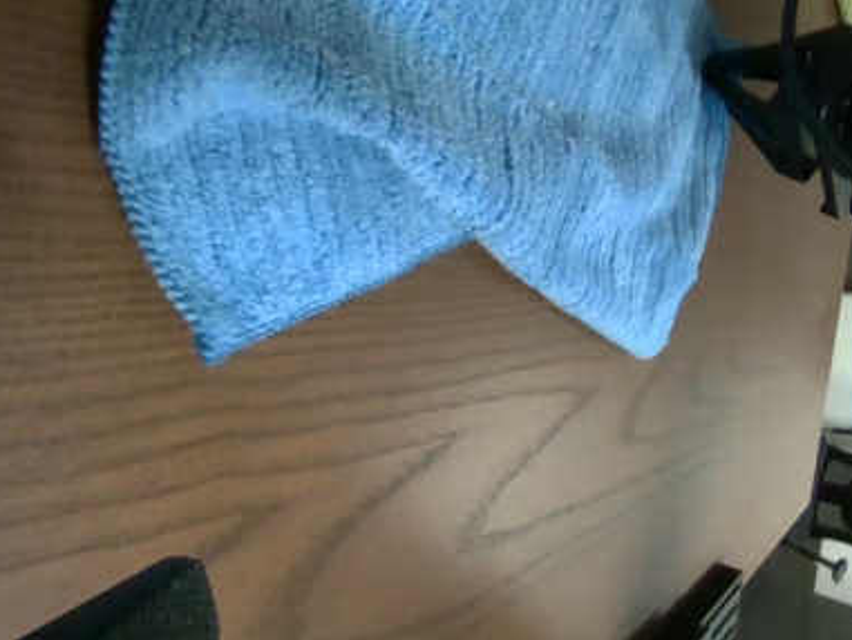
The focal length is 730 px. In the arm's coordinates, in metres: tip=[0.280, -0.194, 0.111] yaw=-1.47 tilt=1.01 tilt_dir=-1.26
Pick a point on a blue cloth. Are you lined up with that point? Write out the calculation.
Blue cloth: pixel (396, 92)
Where the gripper would land if lowered vertically: (58, 396)
Offset right in the picture ≈ 0.101 m
Offset up in the picture ≈ 0.067 m
Picture right, in the arm's axes = (cos(yaw), sin(yaw)) = (cos(-1.47), sin(-1.47)) = (0.101, -0.995)
Picture up, in the arm's axes = (-sin(yaw), cos(yaw)) = (0.995, 0.101)
Move = offset right * picture right + offset up * picture up = 0.101 * (0.101, -0.995) + 0.067 * (0.995, 0.101) = (0.077, -0.094) m
New position = tip + move = (0.280, -0.194) + (0.077, -0.094) = (0.357, -0.288) m
Length of the move = sqrt(0.077^2 + (-0.094)^2) = 0.122 m
Lined up (within 0.02 m)? 0.122 >= 0.02, so no
